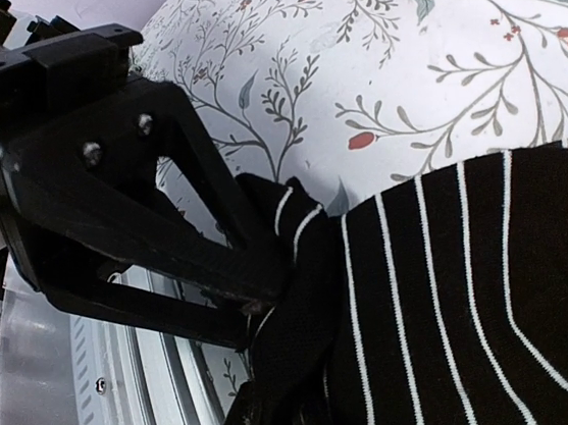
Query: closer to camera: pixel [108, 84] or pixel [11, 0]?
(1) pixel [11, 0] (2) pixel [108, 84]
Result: (2)
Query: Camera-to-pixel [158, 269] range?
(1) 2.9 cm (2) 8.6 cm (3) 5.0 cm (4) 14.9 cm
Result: (2)
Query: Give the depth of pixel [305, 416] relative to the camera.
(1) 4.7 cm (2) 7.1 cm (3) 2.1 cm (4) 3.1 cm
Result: (2)
